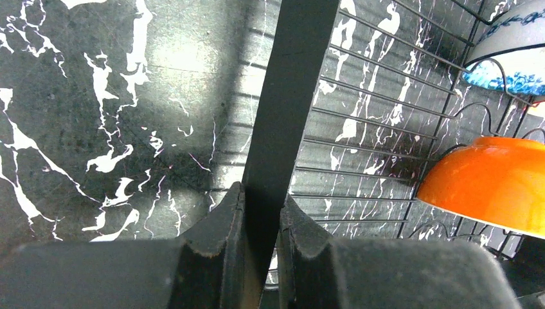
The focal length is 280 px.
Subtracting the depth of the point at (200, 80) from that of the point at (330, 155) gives 6 cm.
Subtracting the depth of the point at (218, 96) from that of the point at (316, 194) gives 5 cm.
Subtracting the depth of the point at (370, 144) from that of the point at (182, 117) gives -7 cm.
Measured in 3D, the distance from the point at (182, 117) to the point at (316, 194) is 11 cm.
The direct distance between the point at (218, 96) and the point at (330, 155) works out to 9 cm.
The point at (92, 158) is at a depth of 14 cm.
